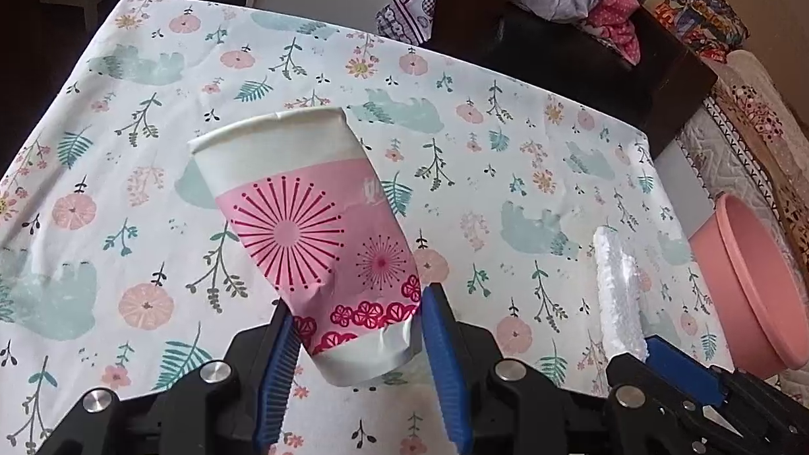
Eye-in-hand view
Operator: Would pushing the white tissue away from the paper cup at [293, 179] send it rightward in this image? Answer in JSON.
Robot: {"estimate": "yes"}
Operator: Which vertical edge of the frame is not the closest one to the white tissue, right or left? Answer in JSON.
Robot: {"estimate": "left"}
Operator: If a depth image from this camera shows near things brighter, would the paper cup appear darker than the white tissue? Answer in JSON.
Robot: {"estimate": "no"}
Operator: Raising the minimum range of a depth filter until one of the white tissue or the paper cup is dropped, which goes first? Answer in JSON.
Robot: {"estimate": "the paper cup"}
